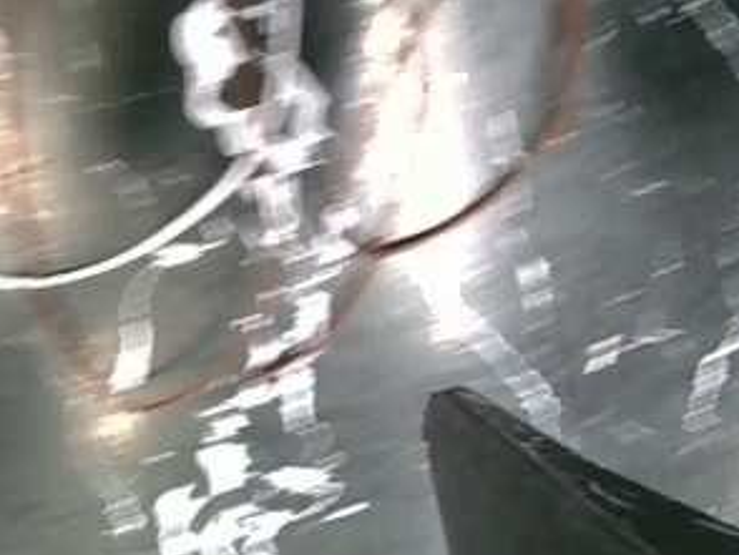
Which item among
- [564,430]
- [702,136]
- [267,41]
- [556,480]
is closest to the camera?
[556,480]

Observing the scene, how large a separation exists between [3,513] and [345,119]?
139 mm

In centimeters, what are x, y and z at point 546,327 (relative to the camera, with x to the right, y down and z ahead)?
(4.2, 1.2, 25.2)

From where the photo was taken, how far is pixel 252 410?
25.0cm

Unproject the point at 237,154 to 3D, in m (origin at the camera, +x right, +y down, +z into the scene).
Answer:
(-0.031, -0.028, 0.224)

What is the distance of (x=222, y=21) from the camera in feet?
0.695

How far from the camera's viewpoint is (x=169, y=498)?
0.257 metres

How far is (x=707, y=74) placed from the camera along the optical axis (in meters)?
0.233

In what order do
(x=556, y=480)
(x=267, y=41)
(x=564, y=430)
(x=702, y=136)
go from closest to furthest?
(x=556, y=480) < (x=267, y=41) < (x=702, y=136) < (x=564, y=430)

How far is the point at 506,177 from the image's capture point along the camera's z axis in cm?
23.5

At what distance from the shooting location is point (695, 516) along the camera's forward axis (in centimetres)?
10.2

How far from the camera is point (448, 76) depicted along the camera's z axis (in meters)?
0.224

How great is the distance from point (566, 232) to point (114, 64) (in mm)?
113

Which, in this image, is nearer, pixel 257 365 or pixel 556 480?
pixel 556 480

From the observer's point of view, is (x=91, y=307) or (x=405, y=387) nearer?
(x=91, y=307)

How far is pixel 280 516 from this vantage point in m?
0.264

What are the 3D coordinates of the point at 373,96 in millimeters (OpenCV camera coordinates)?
(0, -41, 223)

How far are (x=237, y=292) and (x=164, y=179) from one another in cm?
3.3

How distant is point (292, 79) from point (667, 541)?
0.150 metres

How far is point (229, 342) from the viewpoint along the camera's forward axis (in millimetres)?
242

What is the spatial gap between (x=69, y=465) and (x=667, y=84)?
172 millimetres

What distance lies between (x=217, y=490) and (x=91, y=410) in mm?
41

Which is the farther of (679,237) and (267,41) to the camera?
(679,237)
